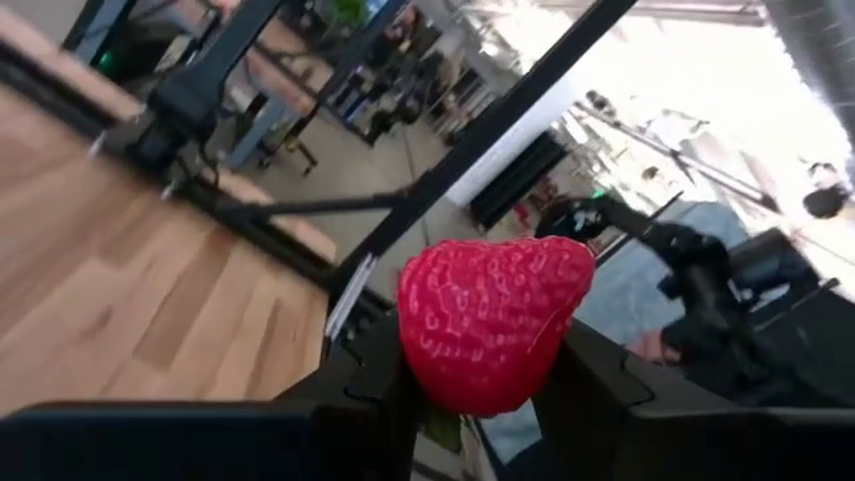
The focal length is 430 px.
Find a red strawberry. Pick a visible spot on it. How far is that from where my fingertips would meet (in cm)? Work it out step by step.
Where the fingertips would meet: pixel (470, 320), depth: about 11.0 cm
Red strawberry: pixel (490, 295), depth: about 7.3 cm
Ahead = object depth - fingertip depth = 7.3 - 11.0 = -3.7 cm
Right of the fingertips: about 0.0 cm
Down from the fingertips: about -1.0 cm
Straight-line distance = sqrt(ahead^2 + right^2 + down^2) = sqrt((-3.7)^2 + 0.0^2 + (-1.0)^2) = 3.8 cm
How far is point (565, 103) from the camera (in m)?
4.907
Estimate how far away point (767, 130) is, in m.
3.415
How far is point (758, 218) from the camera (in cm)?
361.2
